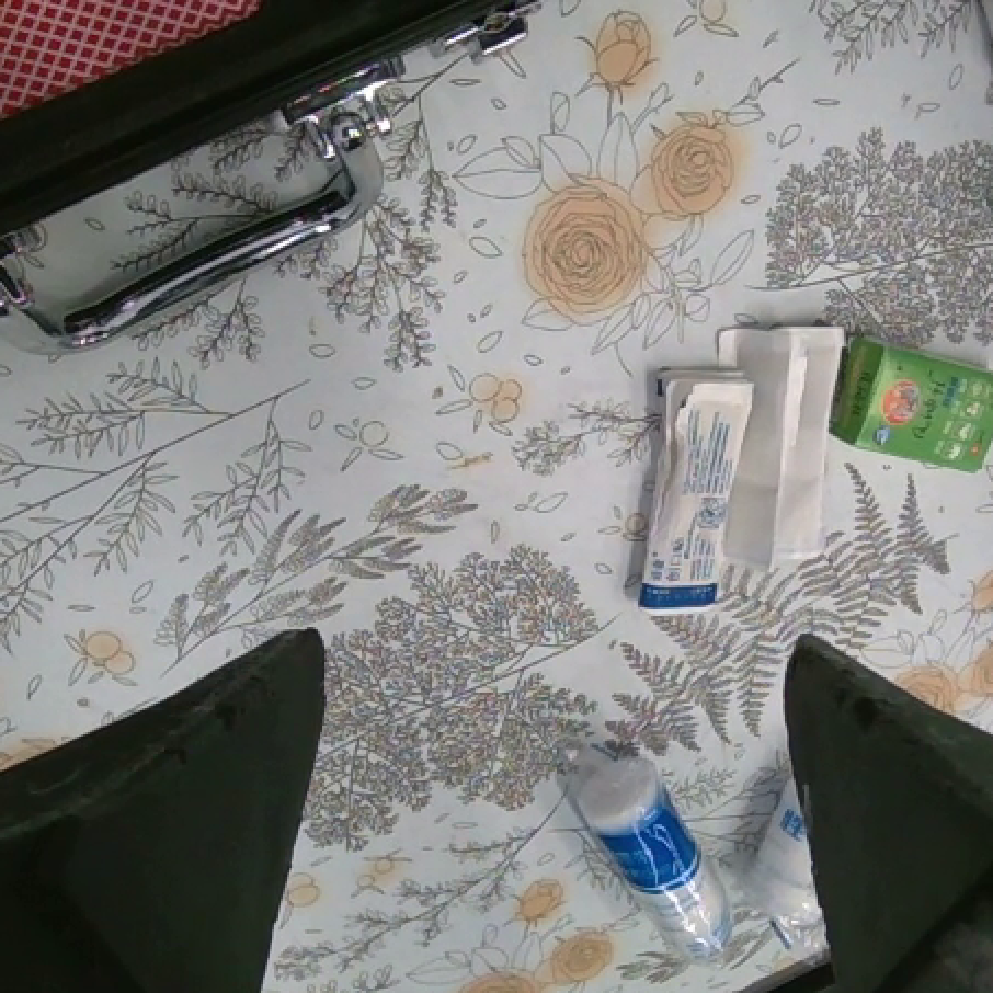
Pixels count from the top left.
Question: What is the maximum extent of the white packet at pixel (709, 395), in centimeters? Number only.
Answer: 8.5

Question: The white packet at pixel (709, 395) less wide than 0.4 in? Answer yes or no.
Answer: No.

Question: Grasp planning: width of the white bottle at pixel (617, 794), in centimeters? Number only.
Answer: 2.8

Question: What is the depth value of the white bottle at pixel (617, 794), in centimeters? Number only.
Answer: 33.4

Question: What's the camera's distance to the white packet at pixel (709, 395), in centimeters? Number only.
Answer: 30.2

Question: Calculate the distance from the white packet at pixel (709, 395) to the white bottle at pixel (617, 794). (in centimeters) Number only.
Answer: 14.3

